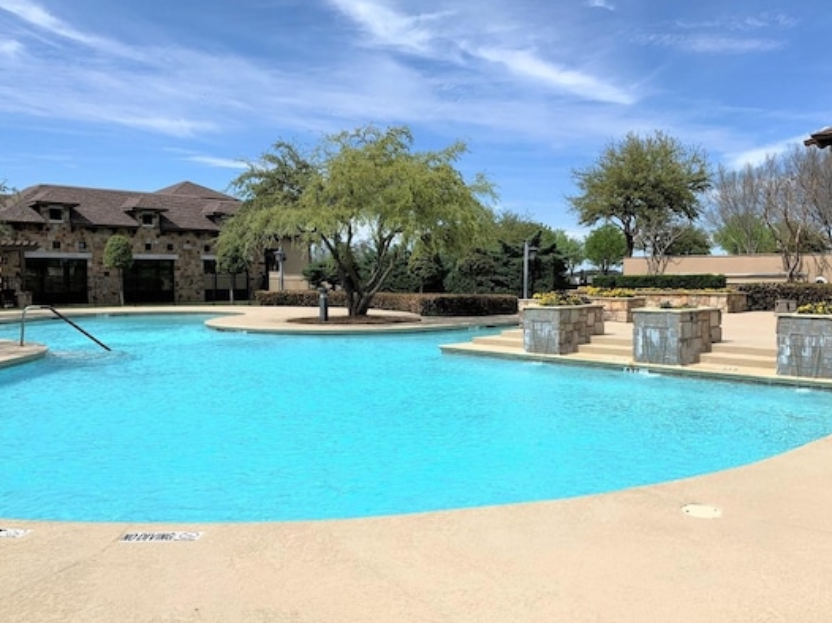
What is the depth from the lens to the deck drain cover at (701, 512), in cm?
390.8
